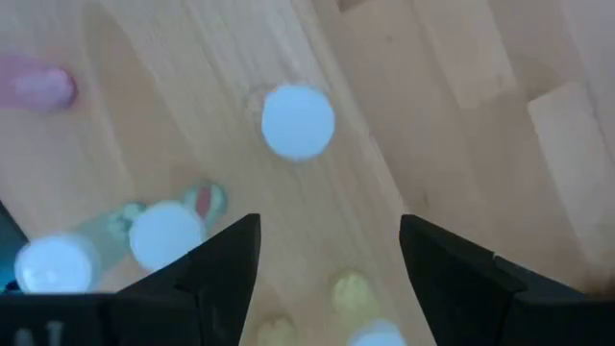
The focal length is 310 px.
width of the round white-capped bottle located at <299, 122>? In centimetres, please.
2.5 centimeters
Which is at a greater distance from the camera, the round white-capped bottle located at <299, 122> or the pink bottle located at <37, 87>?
the pink bottle
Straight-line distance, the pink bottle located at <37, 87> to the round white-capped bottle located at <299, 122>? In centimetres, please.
12.5 centimeters
